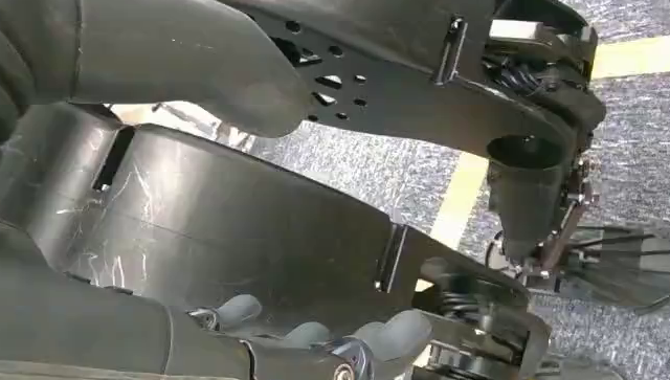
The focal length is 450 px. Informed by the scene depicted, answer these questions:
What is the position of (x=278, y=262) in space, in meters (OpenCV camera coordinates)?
(-0.026, 0.034, 0.208)

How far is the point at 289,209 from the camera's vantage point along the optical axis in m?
0.213

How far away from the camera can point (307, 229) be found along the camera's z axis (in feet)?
0.703

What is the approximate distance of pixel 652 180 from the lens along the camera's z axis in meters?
0.570

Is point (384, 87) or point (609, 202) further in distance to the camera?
point (609, 202)

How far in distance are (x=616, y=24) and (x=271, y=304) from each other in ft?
2.313

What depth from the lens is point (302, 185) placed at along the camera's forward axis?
217 mm

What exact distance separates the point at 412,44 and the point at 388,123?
65mm

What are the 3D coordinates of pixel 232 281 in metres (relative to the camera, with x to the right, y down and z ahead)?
(-0.046, 0.041, 0.200)

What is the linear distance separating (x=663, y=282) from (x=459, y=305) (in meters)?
0.401

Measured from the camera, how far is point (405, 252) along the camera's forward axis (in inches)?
9.08

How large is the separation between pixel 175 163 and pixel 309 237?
71 millimetres

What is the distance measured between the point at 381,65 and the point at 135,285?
0.545 feet

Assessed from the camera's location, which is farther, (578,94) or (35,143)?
(578,94)

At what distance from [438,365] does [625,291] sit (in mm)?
398

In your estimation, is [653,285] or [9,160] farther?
[653,285]

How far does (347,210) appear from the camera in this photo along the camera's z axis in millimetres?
223

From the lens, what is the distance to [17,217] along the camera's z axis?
198 millimetres

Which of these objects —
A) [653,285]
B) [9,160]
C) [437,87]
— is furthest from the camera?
[653,285]

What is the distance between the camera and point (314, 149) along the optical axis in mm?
1029

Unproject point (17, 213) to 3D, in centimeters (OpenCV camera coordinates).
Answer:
(-14.6, 1.0, 19.8)

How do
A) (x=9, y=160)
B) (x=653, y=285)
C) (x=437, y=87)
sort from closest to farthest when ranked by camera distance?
1. (x=9, y=160)
2. (x=437, y=87)
3. (x=653, y=285)

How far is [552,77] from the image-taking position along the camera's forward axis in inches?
10.51
